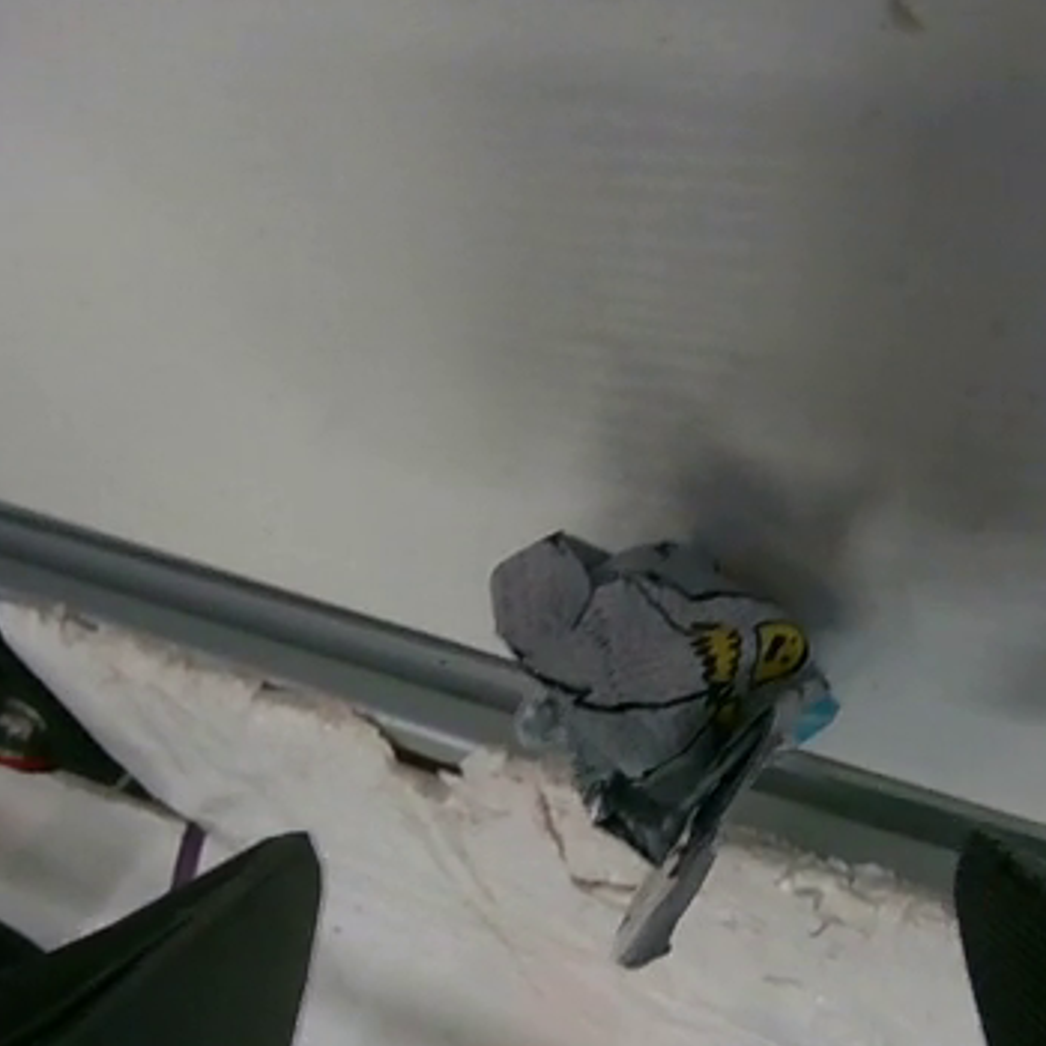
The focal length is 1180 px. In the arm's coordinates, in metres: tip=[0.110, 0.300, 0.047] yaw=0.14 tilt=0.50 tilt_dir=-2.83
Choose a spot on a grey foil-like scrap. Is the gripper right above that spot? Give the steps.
Grey foil-like scrap: pixel (650, 694)
Going straight down, the gripper lands at: (631, 838)
Error right in the image ≈ -0.001 m
Error up in the image ≈ 0.022 m
Image right, in the arm's axes = (cos(yaw), sin(yaw)) = (cos(0.14), sin(0.14)) = (0.990, 0.140)
Image up, in the arm's axes = (-sin(yaw), cos(yaw)) = (-0.140, 0.990)
Move = error right * image right + error up * image up = -0.001 * (0.990, 0.140) + 0.022 * (-0.140, 0.990) = (-0.004, 0.022) m
Goal = tip + move = (0.110, 0.300) + (-0.004, 0.022) = (0.106, 0.322) m
Distance to move = sqrt((-0.004)^2 + 0.022^2) = 0.022 m
Lined up (within 0.02 m)? 0.022 >= 0.02, so no
